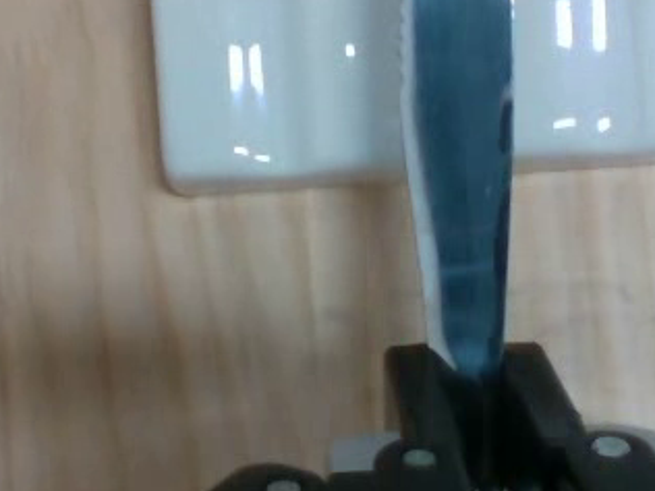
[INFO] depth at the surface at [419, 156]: 18 centimetres
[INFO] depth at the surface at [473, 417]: 19 centimetres
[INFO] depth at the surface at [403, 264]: 23 centimetres
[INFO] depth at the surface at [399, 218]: 24 centimetres
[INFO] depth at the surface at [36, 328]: 24 centimetres
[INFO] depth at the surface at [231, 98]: 23 centimetres
